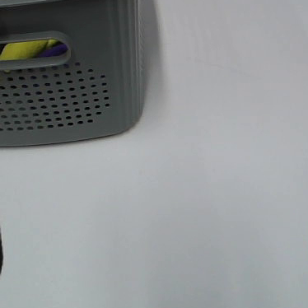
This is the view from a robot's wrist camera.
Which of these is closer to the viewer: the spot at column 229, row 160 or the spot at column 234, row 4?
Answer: spot at column 229, row 160
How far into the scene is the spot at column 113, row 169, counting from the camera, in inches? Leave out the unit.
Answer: 16.3
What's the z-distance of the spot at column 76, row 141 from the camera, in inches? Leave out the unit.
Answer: 17.0
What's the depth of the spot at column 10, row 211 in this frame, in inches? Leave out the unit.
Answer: 15.4
